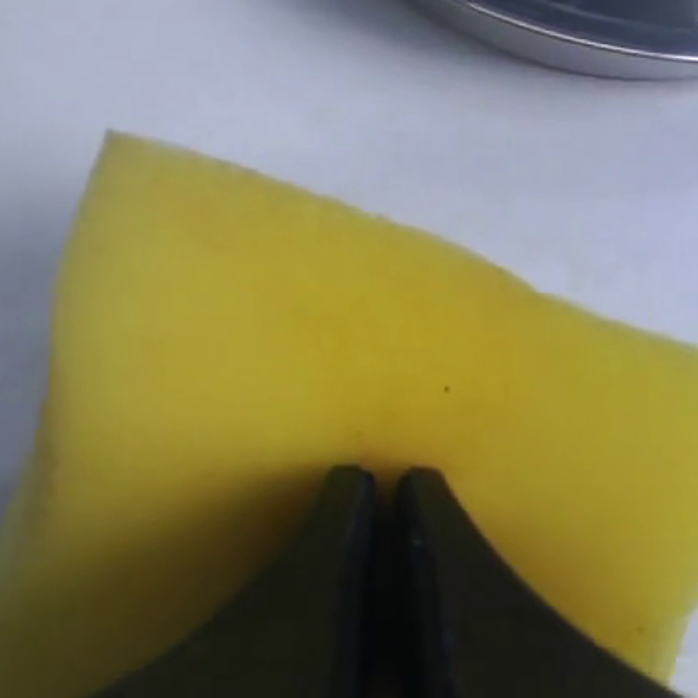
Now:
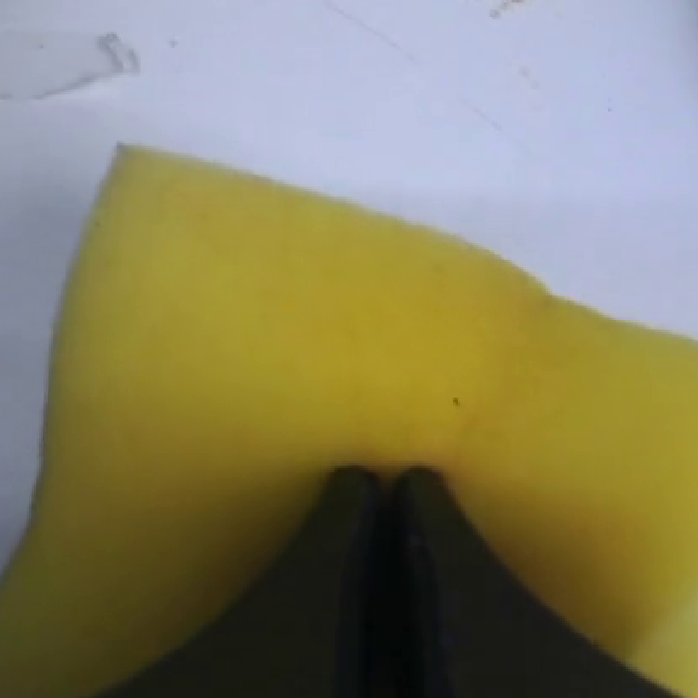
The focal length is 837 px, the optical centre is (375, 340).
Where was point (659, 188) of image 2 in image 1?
[58, 6]
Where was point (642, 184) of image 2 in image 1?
[40, 6]
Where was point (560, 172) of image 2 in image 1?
out of view
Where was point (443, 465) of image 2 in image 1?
moved
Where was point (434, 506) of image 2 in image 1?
on the gripper
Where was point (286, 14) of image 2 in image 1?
out of view
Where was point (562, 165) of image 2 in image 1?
out of view
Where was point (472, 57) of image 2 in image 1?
out of view
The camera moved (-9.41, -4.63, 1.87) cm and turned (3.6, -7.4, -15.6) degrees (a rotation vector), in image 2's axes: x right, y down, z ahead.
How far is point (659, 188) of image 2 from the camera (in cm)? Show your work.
Same point in image 1: (58, 6)
Lens distortion: small
With the camera's turn undone = (58, 6) rotated by (-3.6, 7.4, 15.6) degrees = (269, 20)
Disparity in x = 269 − 659 = -390 px
Pixels from centre = 269 − 375 = -106 px
Depth = (focal length × move right − pixels from centre × move ahead) / disparity = (837 × (-9.41) − (-106) × 1.87) / (-390) = (-7876.17 − (-198.22)) / (-390) = -7677.95 / (-390) = 19.7 cm
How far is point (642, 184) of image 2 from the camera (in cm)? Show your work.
Same point in image 1: (40, 6)
Lens distortion: small
With the camera's turn undone = (40, 6) rotated by (-3.6, 7.4, 15.6) degrees = (253, 17)
Disparity in x = 253 − 642 = -389 px
Pixels from centre = 253 − 375 = -122 px
Depth = (focal length × move right − pixels from centre × move ahead) / disparity = (837 × (-9.41) − (-122) × 1.87) / (-389) = (-7876.17 − (-228.14)) / (-389) = -7648.03 / (-389) = 19.7 cm
